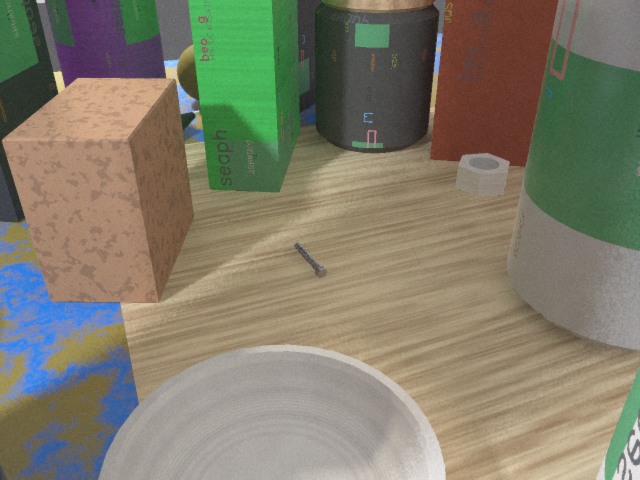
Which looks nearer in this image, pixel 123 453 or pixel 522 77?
pixel 123 453

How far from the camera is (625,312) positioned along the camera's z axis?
0.673ft

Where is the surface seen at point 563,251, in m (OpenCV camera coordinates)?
(0.086, 0.004, 0.211)

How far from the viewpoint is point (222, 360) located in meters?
0.185

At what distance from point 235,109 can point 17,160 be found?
4.66 inches

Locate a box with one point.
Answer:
(105, 188)

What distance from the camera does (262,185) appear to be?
1.064ft

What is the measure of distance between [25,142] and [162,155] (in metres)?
0.054

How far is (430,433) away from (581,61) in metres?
0.121

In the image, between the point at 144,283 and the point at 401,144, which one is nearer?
the point at 144,283

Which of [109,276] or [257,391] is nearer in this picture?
[257,391]

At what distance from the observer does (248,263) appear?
0.269 meters

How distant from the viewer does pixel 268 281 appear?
0.257 metres

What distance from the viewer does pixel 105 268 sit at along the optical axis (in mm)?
235

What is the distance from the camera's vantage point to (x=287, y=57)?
0.329 m

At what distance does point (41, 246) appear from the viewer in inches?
9.05

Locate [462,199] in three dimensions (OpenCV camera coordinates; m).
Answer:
(0.076, -0.022, 0.319)

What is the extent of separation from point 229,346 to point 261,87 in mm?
137
